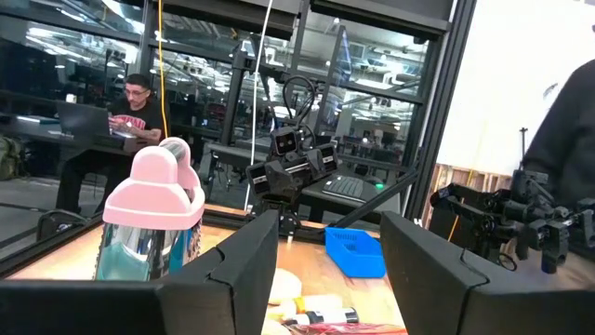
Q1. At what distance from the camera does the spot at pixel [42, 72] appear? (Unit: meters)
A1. 2.702 m

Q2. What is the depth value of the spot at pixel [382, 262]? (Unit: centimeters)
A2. 64.5 cm

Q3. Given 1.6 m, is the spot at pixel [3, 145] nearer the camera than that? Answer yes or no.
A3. No

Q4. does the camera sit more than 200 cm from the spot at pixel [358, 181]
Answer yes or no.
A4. No

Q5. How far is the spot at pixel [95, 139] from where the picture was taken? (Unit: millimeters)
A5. 2038 mm

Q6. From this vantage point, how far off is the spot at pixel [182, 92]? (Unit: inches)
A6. 121.4 in

